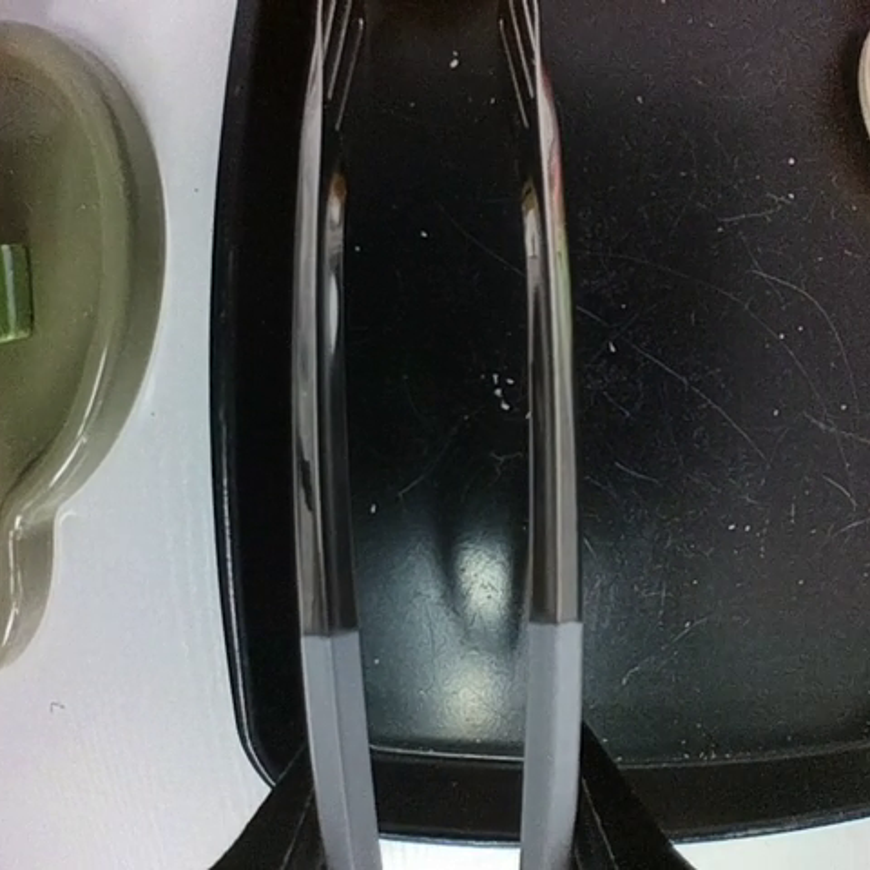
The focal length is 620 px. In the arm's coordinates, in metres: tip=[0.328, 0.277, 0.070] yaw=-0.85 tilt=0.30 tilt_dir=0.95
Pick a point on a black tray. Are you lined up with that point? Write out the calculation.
Black tray: at (758, 546)
Where the gripper would land: (469, 584)
Offset right in the picture ≈ 0.081 m
Offset up in the picture ≈ 0.009 m
Picture right, in the arm's axes = (cos(yaw), sin(yaw)) = (cos(-0.85), sin(-0.85)) = (0.660, -0.751)
Picture up, in the arm's axes = (-sin(yaw), cos(yaw)) = (0.751, 0.660)
Move = offset right * picture right + offset up * picture up = 0.081 * (0.660, -0.751) + 0.009 * (0.751, 0.660) = (0.060, -0.055) m
Target = tip + move = (0.328, 0.277) + (0.060, -0.055) = (0.388, 0.222) m
Length of the move = sqrt(0.060^2 + (-0.055)^2) = 0.081 m
Lined up (within 0.02 m)? 0.081 >= 0.02, so no
